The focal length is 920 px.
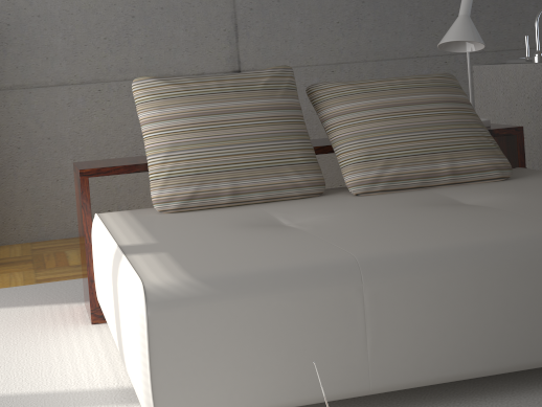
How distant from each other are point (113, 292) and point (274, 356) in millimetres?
785

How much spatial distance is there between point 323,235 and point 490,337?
2.10 feet

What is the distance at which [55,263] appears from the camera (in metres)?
5.74

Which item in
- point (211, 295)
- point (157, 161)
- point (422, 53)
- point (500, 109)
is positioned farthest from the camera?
point (422, 53)

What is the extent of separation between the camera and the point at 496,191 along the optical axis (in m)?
4.00

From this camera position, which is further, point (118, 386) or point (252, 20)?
point (252, 20)

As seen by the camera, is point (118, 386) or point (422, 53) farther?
point (422, 53)

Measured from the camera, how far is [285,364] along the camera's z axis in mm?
2856

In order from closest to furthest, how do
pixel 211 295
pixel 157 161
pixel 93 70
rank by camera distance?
1. pixel 211 295
2. pixel 157 161
3. pixel 93 70

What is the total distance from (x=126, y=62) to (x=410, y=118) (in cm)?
287

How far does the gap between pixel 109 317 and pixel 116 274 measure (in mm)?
481

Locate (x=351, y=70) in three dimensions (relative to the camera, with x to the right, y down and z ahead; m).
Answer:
(0.61, -1.01, 7.01)

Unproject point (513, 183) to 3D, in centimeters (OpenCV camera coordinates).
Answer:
(107, -9, 420)

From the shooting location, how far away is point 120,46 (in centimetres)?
651

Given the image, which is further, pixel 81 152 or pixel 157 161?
pixel 81 152

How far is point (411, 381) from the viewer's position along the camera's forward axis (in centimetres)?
298

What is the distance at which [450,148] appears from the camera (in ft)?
13.9

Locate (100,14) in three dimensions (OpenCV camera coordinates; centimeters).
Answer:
(-121, -135, 644)

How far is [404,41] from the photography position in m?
7.10

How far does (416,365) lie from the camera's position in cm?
298

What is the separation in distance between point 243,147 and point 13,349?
132cm

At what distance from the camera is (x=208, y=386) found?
2798 mm

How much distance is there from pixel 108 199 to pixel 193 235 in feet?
10.8
